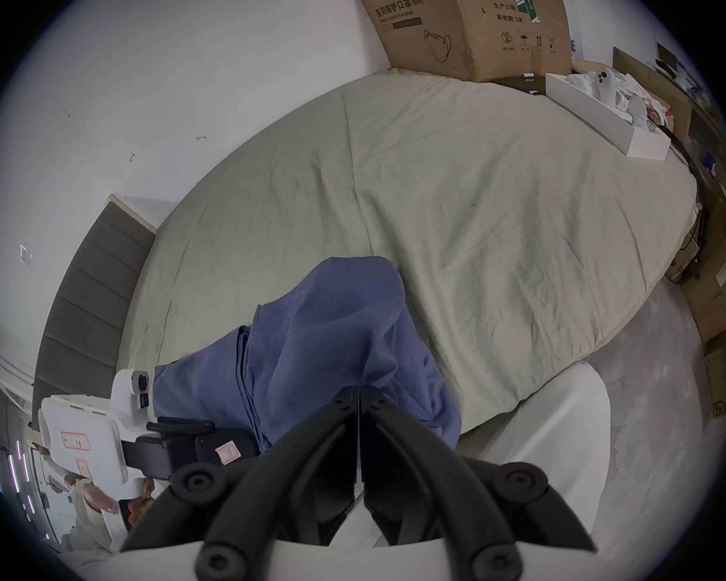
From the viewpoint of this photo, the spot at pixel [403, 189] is 277 millimeters away.
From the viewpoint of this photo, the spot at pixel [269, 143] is 609 millimeters away.
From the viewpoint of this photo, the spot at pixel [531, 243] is 188 millimeters away.
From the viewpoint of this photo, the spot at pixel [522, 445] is 118 millimeters away.
